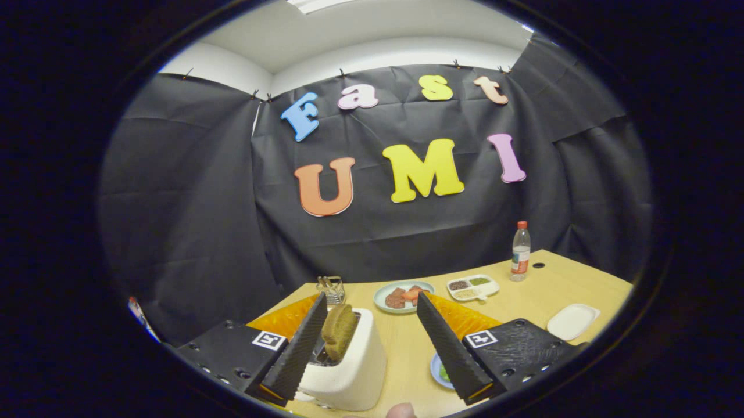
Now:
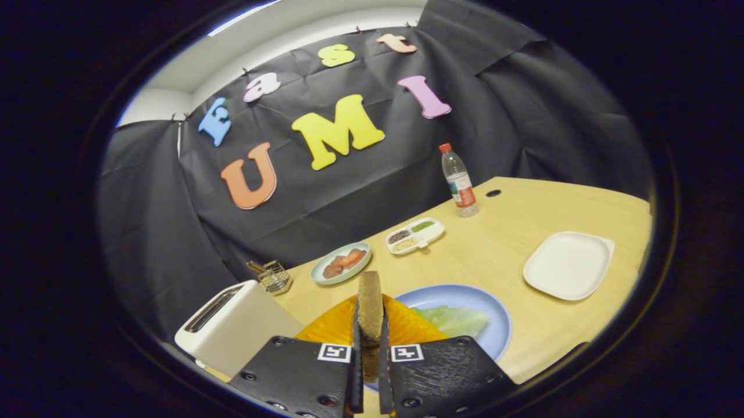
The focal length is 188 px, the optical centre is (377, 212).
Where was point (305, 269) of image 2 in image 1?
[358, 289]
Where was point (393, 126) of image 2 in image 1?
[474, 181]
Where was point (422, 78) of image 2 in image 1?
[509, 137]
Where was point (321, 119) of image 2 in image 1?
[412, 155]
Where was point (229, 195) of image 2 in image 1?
[297, 195]
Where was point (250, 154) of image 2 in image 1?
[332, 164]
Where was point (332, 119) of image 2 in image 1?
[422, 158]
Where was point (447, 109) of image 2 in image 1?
[523, 176]
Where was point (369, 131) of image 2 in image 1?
[452, 181]
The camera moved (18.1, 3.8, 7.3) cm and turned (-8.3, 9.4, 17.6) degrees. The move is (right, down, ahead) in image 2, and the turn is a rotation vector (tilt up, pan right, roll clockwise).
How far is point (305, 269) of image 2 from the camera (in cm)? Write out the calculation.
In image 1: (358, 289)
Lens distortion: too large to triangulate
Depth by eye ≈ 65.4 cm
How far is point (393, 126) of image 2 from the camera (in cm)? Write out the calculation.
In image 1: (474, 181)
Lens distortion: too large to triangulate
Depth by eye ≈ 79.0 cm
